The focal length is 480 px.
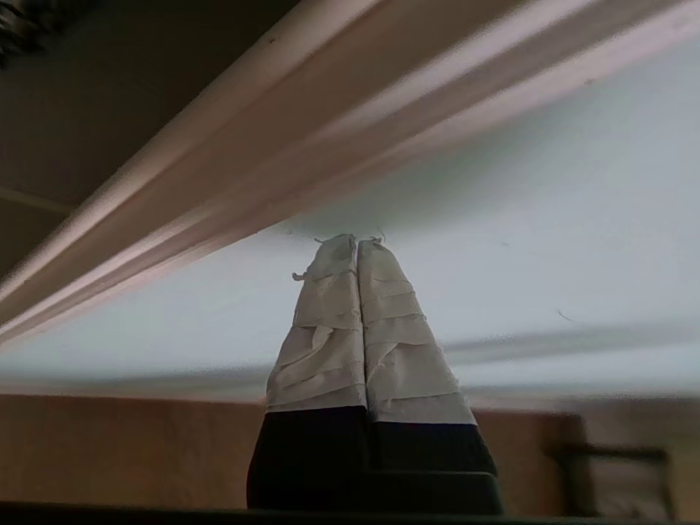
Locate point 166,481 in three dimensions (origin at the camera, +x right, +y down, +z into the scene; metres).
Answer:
(-0.332, 0.397, 0.825)

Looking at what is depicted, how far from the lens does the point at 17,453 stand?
0.663 m

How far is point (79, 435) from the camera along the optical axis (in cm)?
73.4

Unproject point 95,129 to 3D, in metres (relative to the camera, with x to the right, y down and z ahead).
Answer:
(-0.190, -0.100, 0.339)

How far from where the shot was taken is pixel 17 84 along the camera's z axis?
306 mm

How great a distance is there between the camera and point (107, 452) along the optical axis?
29.84 inches

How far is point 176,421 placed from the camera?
2.839 ft

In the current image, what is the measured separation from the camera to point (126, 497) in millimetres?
773

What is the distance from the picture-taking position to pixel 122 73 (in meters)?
0.363

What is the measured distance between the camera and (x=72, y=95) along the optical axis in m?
0.333

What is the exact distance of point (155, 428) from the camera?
0.832 meters
